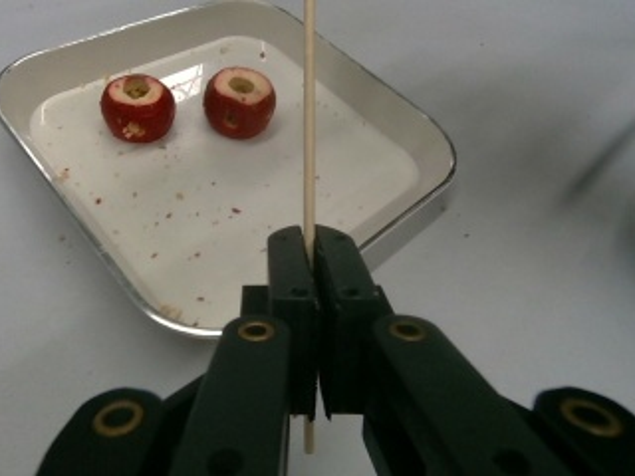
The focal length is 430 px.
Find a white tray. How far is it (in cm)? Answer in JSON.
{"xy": [179, 203], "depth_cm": 16.6}
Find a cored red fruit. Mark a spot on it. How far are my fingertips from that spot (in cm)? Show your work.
Where the fingertips would meet: pixel (299, 266), depth ≈ 11.4 cm
Cored red fruit: pixel (137, 100), depth ≈ 16.9 cm
Ahead = object depth - fingertip depth = 16.9 - 11.4 = 5.5 cm
Right of the fingertips ≈ -5.9 cm
Down from the fingertips ≈ -6.2 cm
Distance = √(ahead² + right² + down²) = √(5.5² + (-5.9)² + (-6.2)²) = 10.2 cm
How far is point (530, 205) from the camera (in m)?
0.20
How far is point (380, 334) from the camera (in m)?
0.07
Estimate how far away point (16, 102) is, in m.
0.17
